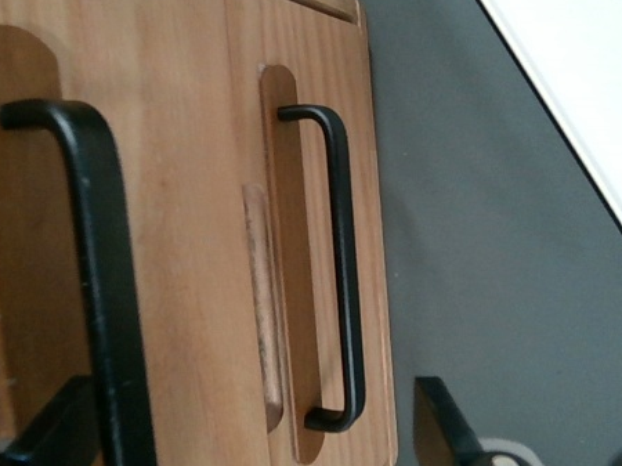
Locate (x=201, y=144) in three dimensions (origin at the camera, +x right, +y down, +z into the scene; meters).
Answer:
(-0.045, -0.036, 0.213)

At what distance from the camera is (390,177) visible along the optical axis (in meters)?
0.385

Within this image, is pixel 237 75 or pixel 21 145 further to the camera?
pixel 237 75

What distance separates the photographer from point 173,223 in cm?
19.9

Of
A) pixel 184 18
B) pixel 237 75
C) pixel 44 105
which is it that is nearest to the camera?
pixel 44 105

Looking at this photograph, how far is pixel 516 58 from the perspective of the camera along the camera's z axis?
0.327 metres

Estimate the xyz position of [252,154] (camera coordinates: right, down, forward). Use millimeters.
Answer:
(-28, -37, 247)

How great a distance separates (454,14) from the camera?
0.342 m

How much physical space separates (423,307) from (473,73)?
0.542 ft

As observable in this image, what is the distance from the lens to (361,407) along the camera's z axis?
27.8cm

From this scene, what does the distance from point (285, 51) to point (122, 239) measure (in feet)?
0.569

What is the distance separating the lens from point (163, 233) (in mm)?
194

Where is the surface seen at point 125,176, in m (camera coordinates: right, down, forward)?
(-0.063, -0.019, 0.177)

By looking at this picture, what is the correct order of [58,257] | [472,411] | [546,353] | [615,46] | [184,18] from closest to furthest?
1. [58,257]
2. [184,18]
3. [615,46]
4. [546,353]
5. [472,411]

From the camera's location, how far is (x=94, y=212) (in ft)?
0.416

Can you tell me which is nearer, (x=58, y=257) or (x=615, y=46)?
(x=58, y=257)

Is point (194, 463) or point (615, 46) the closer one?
point (194, 463)

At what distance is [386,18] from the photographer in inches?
14.32

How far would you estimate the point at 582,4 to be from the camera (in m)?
0.307

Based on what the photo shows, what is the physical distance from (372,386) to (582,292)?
0.487ft

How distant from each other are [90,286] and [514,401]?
0.327 m

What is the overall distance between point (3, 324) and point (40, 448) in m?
0.044

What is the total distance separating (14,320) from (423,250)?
0.956ft
